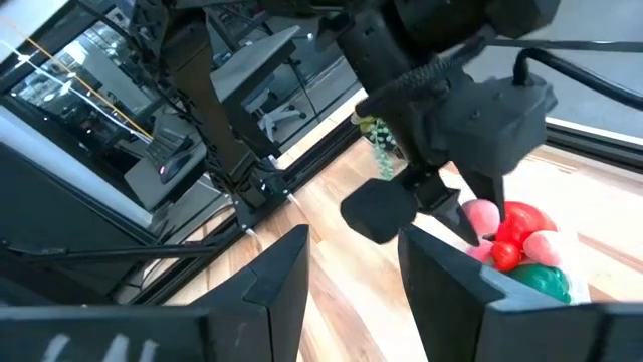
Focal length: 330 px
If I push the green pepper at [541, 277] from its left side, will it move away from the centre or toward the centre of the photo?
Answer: away from the centre
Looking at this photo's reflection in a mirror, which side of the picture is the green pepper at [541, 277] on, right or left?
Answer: left
